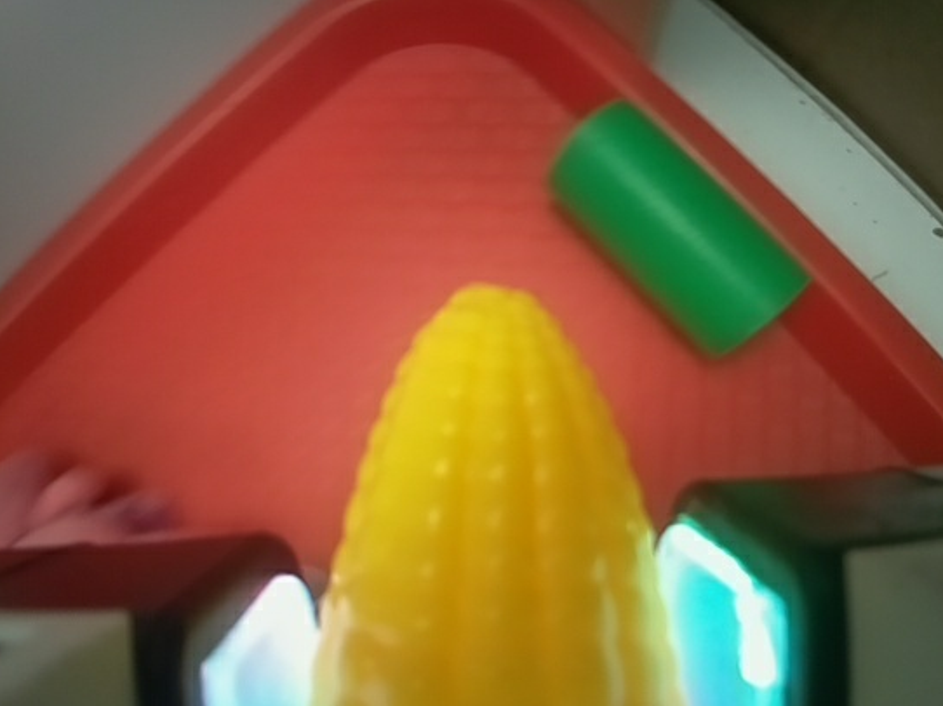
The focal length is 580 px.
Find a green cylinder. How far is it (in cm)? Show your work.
Location: (658, 213)
Edges: (628, 270), (716, 183)
Size in pixels = sqrt((716 - 628)^2 + (270 - 183)^2) = 124 px
Real size ≈ 2.9 cm
Depth = focal length * real size / size in pixels = 580 * 2.9 / 124 = 13.6 cm
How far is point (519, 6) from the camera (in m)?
0.158
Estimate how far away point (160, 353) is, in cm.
17.2
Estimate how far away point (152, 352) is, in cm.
17.2
